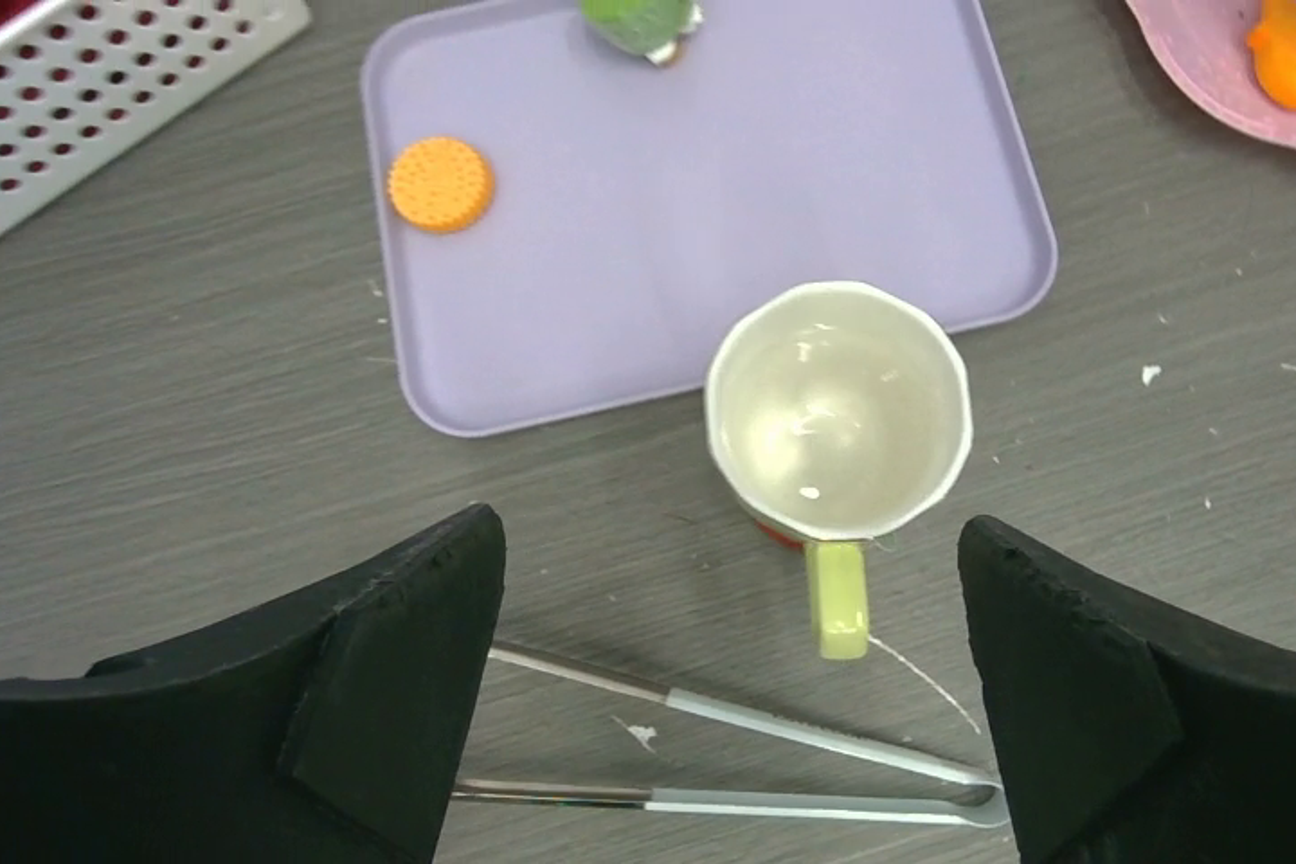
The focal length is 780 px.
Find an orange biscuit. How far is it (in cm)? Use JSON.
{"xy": [440, 182], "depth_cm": 37.0}
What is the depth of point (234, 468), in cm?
36.1
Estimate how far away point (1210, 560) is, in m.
0.34
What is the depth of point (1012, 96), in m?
0.38
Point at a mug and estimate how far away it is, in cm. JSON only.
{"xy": [837, 400], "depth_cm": 33.7}
